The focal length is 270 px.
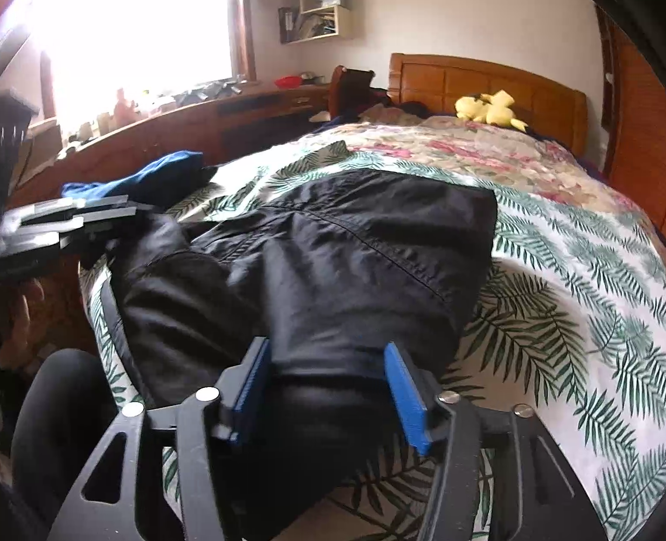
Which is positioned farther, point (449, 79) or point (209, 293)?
point (449, 79)

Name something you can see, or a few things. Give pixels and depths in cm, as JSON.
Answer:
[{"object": "wooden desk", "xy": [185, 120], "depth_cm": 93.9}]

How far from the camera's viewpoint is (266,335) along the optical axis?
14.1 centimetres

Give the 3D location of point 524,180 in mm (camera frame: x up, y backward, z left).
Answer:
(261, -582, -552)

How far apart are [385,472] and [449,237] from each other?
172mm

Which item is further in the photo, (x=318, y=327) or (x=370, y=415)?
(x=318, y=327)

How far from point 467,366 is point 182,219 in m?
0.44

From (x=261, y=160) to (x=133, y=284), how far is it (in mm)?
660

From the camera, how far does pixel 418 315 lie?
0.15 meters

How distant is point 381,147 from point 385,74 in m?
1.40

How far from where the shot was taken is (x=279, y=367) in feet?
0.40

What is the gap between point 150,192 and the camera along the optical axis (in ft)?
1.34

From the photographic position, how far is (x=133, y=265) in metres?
0.14

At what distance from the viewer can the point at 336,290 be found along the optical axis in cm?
15.7

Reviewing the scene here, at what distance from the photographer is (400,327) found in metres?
0.14

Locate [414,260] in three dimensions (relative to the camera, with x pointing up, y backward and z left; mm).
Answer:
(7, -176, -56)

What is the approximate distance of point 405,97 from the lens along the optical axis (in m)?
1.52

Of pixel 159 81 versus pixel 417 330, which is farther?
pixel 159 81
